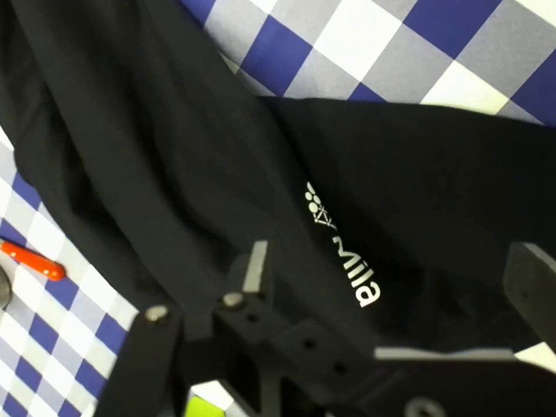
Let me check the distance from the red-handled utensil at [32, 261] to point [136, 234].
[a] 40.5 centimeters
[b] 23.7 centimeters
[b]
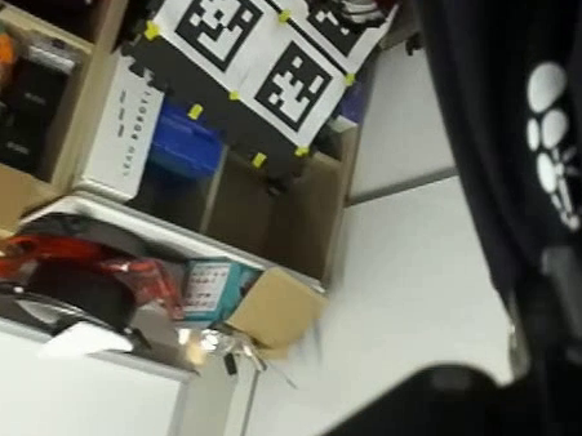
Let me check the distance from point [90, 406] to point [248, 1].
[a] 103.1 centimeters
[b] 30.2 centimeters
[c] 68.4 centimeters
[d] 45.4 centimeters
[a]
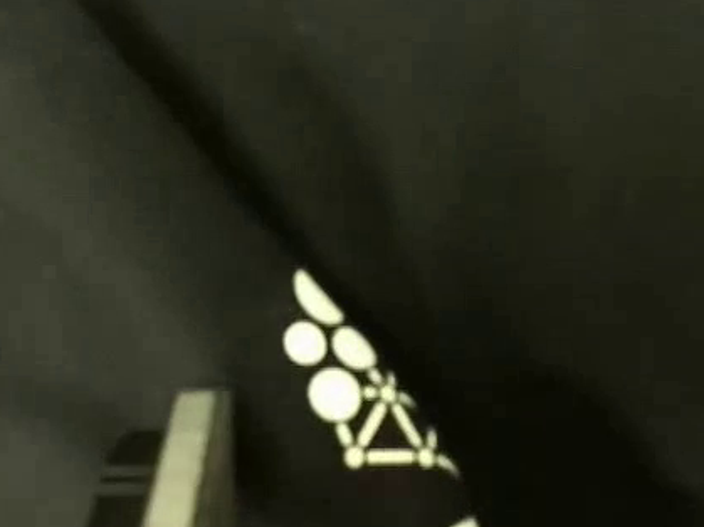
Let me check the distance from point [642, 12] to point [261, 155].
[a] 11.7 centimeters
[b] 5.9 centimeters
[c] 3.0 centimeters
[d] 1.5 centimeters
[b]
